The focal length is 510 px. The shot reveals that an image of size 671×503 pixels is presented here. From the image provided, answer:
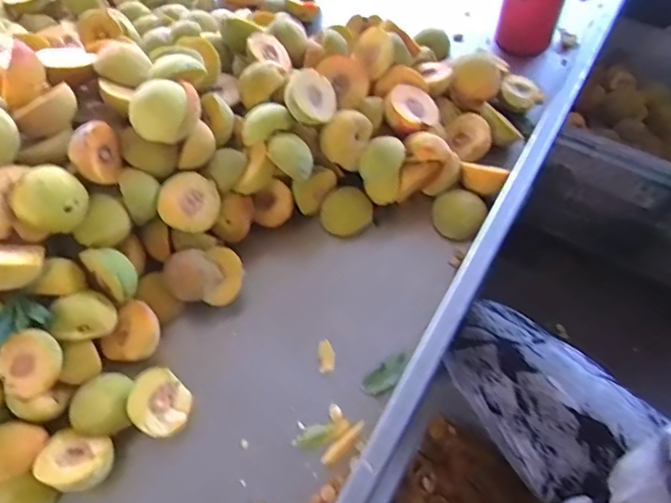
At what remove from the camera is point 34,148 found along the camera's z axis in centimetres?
47.8

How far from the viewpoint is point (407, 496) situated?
2.199ft

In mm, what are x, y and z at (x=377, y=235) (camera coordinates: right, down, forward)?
(50, -18, 605)

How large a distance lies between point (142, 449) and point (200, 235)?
221 mm

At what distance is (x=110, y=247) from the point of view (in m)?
0.507

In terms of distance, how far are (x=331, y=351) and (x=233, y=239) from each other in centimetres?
16.9

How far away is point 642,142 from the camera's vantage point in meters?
1.023

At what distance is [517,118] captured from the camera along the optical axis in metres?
0.675

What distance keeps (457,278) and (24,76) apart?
0.462m

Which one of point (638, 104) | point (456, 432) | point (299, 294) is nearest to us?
point (299, 294)

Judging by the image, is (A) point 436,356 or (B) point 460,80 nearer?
(A) point 436,356

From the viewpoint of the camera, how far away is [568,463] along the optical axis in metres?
0.515

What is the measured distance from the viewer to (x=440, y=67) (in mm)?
652

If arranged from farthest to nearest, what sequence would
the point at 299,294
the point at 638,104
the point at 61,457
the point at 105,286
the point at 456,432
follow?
the point at 638,104
the point at 456,432
the point at 299,294
the point at 105,286
the point at 61,457

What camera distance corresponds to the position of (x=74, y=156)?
468 millimetres

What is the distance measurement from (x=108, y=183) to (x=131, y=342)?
0.515 feet

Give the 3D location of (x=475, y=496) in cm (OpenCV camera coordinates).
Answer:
(18.4, 32.2, 66.9)

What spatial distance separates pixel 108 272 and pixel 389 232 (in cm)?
30.9

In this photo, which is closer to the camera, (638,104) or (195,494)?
(195,494)

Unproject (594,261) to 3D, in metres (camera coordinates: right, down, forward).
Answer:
(0.527, 0.019, 1.035)

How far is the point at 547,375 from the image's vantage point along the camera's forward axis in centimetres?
53.9

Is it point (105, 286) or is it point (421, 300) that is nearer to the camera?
point (105, 286)

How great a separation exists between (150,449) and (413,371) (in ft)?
0.877
